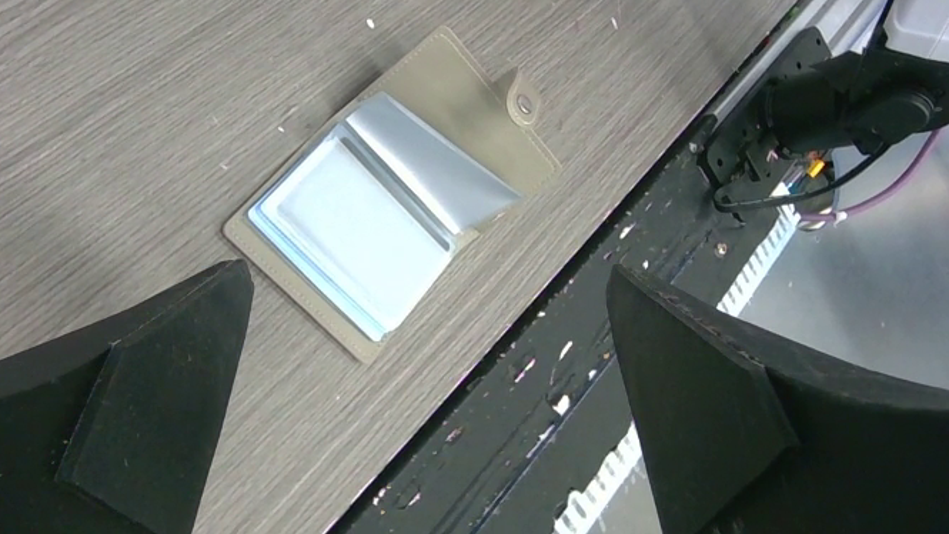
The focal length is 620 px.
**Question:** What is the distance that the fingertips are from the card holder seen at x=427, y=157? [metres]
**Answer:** 0.173

